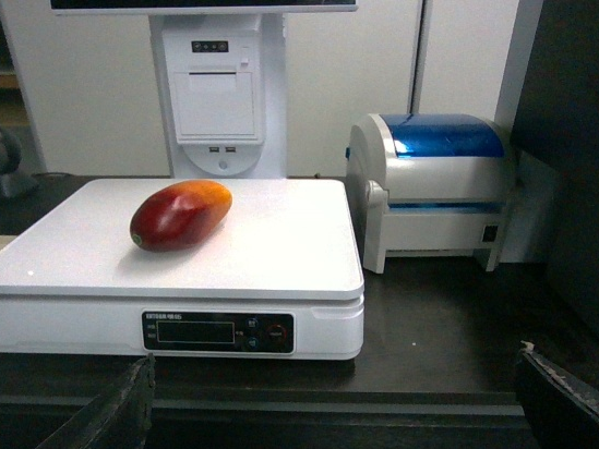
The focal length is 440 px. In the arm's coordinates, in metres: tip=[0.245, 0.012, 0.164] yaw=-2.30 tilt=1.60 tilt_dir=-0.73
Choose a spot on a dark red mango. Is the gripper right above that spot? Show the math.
Dark red mango: at (180, 214)
Spot straight below the gripper: below the image
Offset right in the image: about -0.111 m
Offset up in the image: about 0.298 m
Image right, in the arm's axes = (cos(yaw), sin(yaw)) = (cos(-2.30), sin(-2.30)) = (-0.666, -0.746)
Image up, in the arm's axes = (-sin(yaw), cos(yaw)) = (0.746, -0.666)
Move = offset right * image right + offset up * image up = -0.111 * (-0.666, -0.746) + 0.298 * (0.746, -0.666) = (0.296, -0.116) m
Target = tip + move = (0.245, 0.012) + (0.296, -0.116) = (0.541, -0.104) m
Distance to move = sqrt(0.296^2 + (-0.116)^2) = 0.318 m
Lined up (within 0.02 m)? 0.318 >= 0.02, so no
